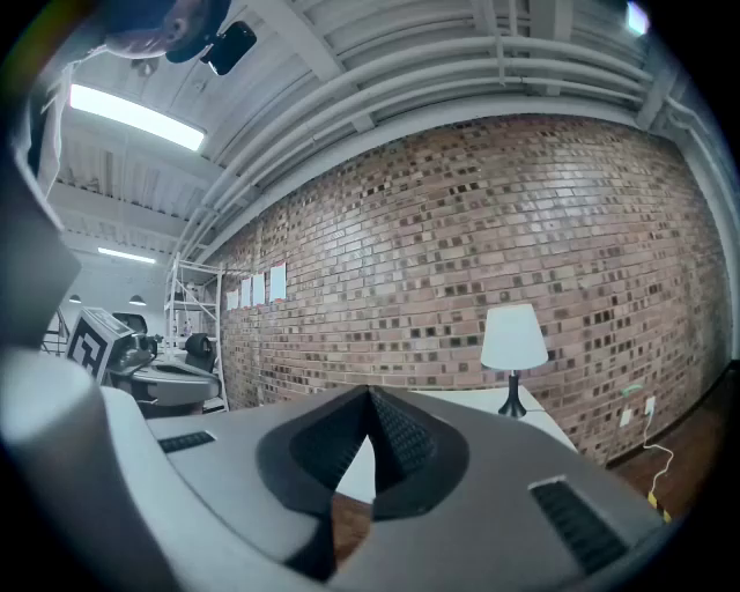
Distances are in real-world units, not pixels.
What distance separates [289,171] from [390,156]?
109.9cm

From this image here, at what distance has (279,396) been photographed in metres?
1.180

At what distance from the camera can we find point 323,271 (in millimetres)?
1102

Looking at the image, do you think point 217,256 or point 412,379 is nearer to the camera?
point 412,379

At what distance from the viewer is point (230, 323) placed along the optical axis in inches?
65.33

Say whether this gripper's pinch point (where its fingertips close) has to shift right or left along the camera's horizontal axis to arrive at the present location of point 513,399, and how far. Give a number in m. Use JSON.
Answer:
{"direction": "right", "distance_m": 0.466}

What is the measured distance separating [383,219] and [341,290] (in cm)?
48.6

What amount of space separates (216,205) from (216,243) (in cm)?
96.3

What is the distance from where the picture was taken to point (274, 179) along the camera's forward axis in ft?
5.011

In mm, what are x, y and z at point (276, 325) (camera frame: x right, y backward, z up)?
(-729, -1257, -257)

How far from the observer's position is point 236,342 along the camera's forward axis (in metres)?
1.555

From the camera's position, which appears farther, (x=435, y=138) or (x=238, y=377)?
(x=238, y=377)

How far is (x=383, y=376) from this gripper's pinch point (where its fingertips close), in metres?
0.842

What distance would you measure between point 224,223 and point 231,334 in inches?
69.88

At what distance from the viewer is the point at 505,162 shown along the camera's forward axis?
2.200ft

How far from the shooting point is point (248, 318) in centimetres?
147.5

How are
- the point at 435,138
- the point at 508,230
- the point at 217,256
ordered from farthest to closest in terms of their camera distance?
the point at 217,256, the point at 435,138, the point at 508,230

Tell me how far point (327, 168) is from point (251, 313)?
1459 millimetres

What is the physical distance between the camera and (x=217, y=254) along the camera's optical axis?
211.6cm

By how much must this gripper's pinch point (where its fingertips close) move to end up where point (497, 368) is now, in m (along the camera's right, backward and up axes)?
(0.357, -0.283, -0.154)

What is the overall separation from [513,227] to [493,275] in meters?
0.268

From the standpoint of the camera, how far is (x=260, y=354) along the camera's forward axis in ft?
4.353

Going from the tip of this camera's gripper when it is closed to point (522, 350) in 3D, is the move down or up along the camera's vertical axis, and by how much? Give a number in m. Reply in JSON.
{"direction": "down", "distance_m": 0.101}

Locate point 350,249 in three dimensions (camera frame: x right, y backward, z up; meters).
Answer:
(-0.114, -1.027, 0.264)

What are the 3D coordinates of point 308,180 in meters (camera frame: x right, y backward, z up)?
(-0.533, -1.304, 0.969)

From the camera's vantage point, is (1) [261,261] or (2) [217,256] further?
(2) [217,256]

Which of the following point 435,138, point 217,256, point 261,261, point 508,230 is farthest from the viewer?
point 217,256
